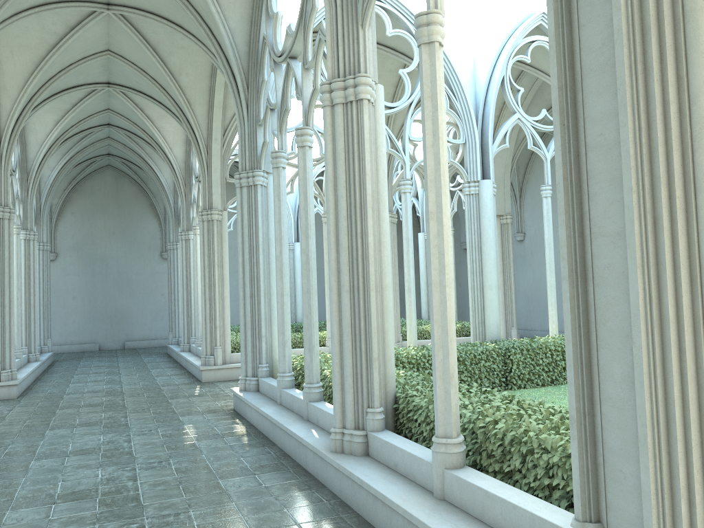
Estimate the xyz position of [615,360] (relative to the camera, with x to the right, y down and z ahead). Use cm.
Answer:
(118, 43, 273)

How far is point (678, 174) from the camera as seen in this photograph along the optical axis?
249 cm

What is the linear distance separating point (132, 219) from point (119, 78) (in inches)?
447

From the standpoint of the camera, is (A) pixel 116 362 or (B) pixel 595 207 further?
(A) pixel 116 362

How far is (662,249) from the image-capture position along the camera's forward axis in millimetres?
2485

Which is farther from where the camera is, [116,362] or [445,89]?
[116,362]

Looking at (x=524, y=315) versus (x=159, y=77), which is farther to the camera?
(x=524, y=315)

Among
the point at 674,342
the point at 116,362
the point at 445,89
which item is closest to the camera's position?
the point at 674,342

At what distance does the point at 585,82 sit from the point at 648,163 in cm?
58

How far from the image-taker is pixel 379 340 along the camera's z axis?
19.7 ft

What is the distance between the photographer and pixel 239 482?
6306mm

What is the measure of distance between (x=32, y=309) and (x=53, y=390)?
4.56 meters

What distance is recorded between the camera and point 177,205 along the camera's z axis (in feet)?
72.3

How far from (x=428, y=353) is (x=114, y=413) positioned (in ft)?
18.2

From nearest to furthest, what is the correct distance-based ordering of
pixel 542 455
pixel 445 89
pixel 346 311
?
pixel 542 455 → pixel 346 311 → pixel 445 89

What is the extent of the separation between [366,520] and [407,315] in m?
6.58

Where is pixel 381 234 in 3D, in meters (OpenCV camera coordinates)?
(0.30, -0.30, 6.21)

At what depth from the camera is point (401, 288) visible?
30.7 meters

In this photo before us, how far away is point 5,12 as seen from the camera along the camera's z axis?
32.1ft

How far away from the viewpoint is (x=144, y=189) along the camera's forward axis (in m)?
26.3

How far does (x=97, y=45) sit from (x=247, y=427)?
9.64 m

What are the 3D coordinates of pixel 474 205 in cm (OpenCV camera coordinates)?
(244, -115, 1211)

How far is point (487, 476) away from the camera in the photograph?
4.28 meters
